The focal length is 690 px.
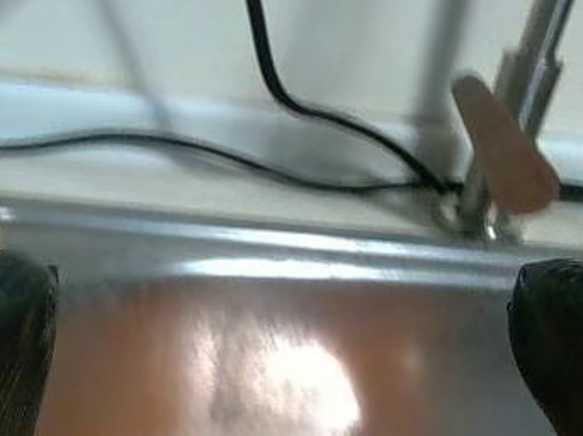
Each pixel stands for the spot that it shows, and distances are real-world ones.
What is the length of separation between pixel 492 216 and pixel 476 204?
0.01 meters

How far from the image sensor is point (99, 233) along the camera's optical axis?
11.00 inches

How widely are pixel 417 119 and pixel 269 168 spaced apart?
94 mm

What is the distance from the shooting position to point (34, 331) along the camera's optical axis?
0.08m

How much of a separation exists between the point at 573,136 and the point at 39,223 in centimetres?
31.1

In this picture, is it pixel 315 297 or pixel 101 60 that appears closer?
pixel 315 297

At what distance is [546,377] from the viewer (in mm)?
96

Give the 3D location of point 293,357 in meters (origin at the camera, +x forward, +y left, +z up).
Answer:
(0.308, 0.000, -0.063)

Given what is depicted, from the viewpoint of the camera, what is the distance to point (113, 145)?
1.173ft

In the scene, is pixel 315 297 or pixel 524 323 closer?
pixel 524 323

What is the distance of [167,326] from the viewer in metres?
0.28

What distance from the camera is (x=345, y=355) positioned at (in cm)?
31.5

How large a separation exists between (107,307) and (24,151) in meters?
0.12

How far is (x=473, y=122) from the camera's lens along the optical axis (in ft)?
1.02

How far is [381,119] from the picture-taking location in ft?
1.30

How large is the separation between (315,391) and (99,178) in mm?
147

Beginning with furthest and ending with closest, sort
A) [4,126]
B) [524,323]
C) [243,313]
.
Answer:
[4,126], [243,313], [524,323]

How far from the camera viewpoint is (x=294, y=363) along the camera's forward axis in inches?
12.20

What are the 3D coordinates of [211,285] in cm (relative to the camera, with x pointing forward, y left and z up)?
(28.3, 3.4, -2.8)

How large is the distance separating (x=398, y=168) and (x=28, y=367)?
321mm

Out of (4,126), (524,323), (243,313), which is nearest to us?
(524,323)

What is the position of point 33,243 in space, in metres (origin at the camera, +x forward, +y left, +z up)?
(0.261, 0.102, -0.010)

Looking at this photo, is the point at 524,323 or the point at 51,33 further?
the point at 51,33
